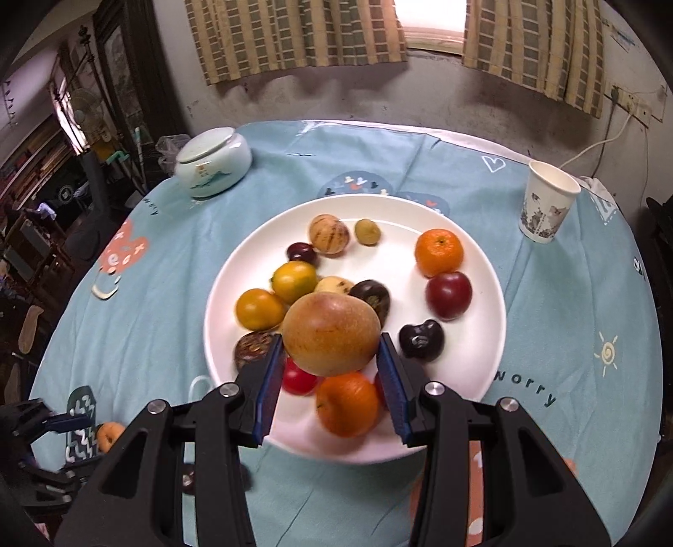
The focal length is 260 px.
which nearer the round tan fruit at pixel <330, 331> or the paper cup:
the round tan fruit
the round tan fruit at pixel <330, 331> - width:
1.7 inches
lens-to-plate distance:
6.7 inches
